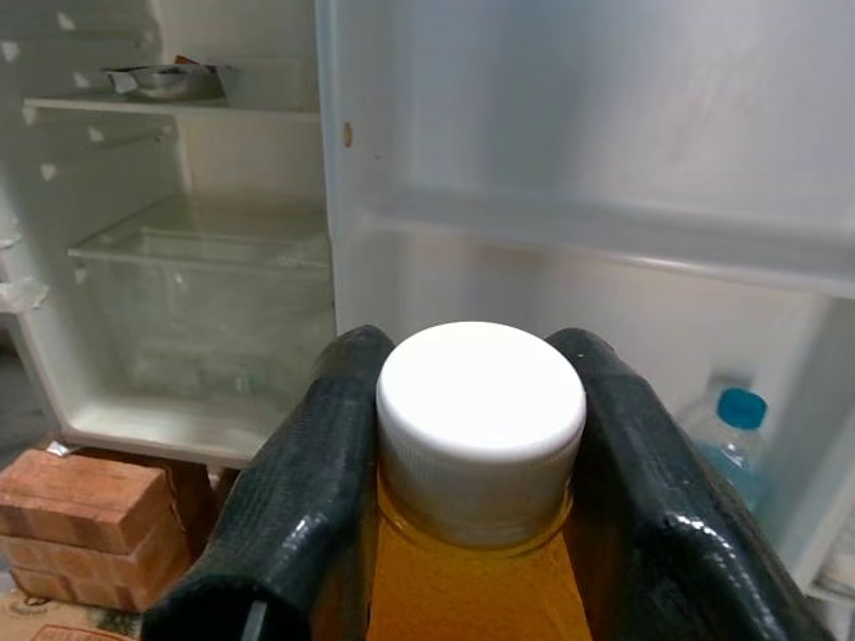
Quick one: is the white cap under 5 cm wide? Yes.
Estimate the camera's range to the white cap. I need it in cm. Maybe 6.9 cm.
